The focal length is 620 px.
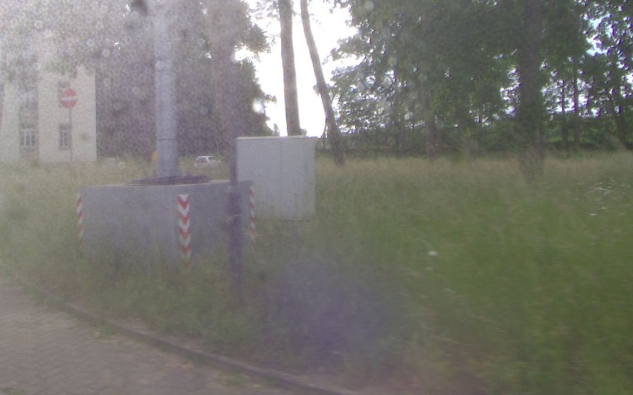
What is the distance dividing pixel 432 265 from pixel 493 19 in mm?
13850

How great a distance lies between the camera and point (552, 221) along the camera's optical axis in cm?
497

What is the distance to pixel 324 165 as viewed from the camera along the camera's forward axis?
10065mm

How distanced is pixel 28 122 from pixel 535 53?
40843 millimetres

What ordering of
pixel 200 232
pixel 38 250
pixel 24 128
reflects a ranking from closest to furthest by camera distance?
pixel 200 232, pixel 38 250, pixel 24 128

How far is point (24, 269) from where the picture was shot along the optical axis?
6881 millimetres

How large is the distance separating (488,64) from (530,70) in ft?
5.41

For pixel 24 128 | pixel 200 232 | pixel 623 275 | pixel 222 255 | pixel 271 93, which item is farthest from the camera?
pixel 24 128

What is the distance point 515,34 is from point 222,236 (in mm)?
13240

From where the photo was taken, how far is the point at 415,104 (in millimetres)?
47037

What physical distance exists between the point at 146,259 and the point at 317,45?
27.9m

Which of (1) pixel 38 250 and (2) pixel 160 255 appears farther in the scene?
(1) pixel 38 250

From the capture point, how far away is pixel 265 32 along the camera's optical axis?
9768mm

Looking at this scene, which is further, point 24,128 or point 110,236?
point 24,128

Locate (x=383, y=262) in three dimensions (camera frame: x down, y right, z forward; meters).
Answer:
(0.55, 0.57, 5.72)

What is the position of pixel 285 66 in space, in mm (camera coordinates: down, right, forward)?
(-3707, -921, 18058)

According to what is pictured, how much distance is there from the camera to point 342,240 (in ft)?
19.2

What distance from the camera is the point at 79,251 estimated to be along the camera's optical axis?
6068 millimetres

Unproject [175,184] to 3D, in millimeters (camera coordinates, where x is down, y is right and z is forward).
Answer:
(-121, -1458, 6243)

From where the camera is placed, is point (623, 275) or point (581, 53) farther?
point (581, 53)

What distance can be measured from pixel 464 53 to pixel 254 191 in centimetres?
1104

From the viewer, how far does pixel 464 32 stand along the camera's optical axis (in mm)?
16499

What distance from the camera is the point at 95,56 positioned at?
20430 mm
